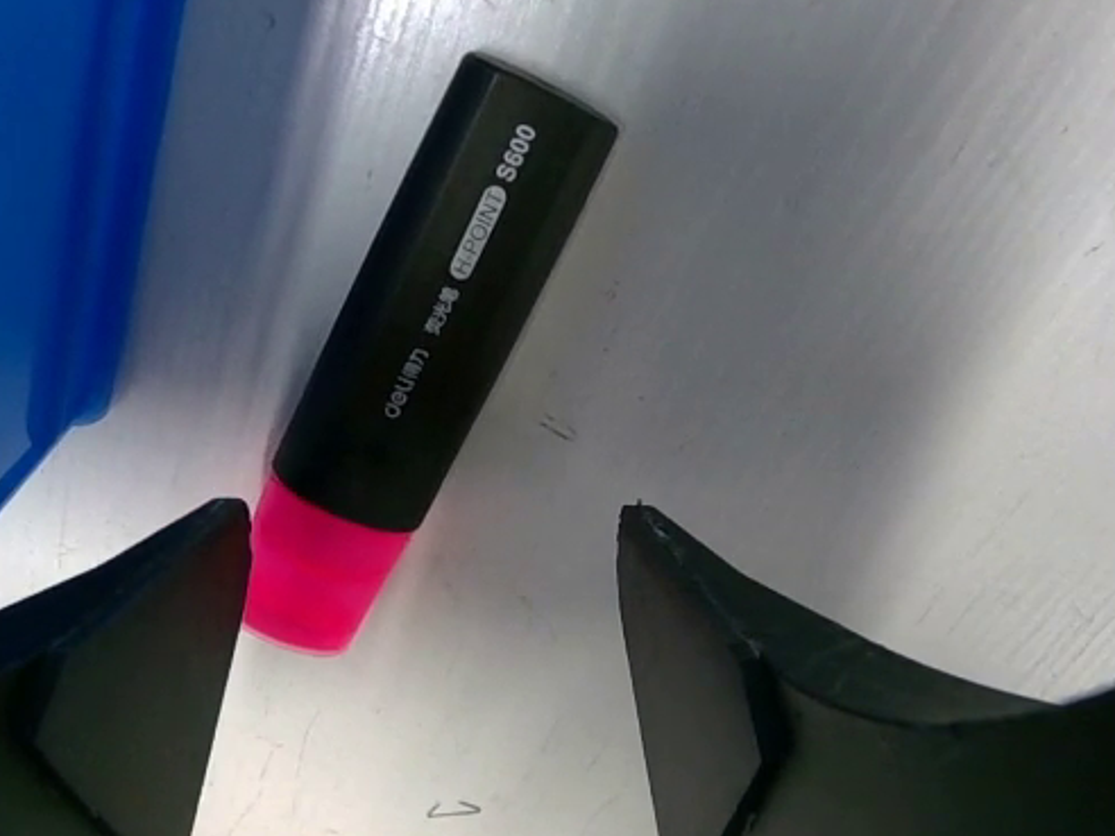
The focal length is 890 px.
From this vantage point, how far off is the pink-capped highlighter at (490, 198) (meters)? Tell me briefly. The pink-capped highlighter at (490, 198) is at a depth of 0.123 m.
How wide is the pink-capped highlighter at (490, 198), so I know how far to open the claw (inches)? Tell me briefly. The real-world width of the pink-capped highlighter at (490, 198) is close to 1.0 in.
